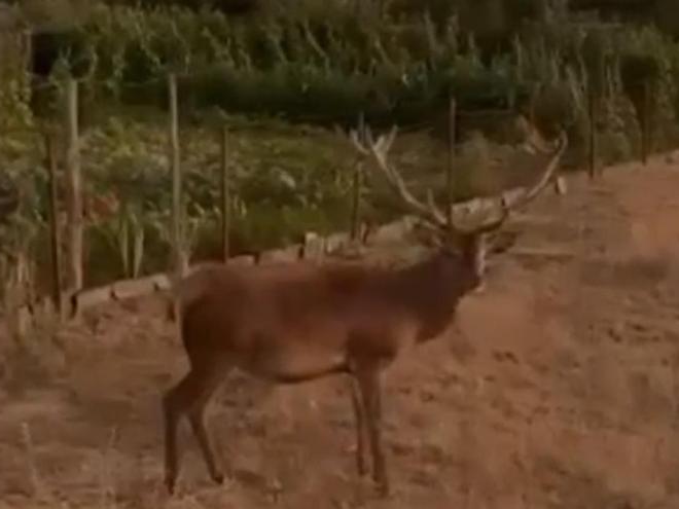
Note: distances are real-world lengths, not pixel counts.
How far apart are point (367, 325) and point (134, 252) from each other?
11.2 feet

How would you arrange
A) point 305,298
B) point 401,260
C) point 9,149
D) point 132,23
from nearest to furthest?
1. point 305,298
2. point 401,260
3. point 9,149
4. point 132,23

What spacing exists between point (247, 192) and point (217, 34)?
8.23m

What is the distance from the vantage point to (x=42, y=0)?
23.7 m

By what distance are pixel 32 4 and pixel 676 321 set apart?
1454 cm

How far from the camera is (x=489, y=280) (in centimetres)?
1109

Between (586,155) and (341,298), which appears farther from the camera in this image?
(586,155)

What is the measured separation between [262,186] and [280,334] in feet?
22.0

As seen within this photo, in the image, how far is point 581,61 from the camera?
19.1 metres

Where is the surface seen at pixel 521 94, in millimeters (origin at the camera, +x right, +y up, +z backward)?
(1559, 1378, -18121)

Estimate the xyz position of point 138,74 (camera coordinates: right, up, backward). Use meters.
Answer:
(-2.01, 1.80, -21.07)

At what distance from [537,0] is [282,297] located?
600 inches

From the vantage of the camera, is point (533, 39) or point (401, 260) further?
point (533, 39)

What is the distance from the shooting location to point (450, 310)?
25.5 ft

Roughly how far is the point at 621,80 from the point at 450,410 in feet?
35.0

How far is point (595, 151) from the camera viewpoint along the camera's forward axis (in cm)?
1564

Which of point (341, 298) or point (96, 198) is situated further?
point (96, 198)

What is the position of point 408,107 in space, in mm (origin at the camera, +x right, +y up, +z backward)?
(618, 1310, -18795)

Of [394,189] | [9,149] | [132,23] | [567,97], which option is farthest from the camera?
[132,23]

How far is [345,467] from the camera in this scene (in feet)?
25.3

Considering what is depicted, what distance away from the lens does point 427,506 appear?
23.8ft

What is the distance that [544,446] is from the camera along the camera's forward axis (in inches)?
312

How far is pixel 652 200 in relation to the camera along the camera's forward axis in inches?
554
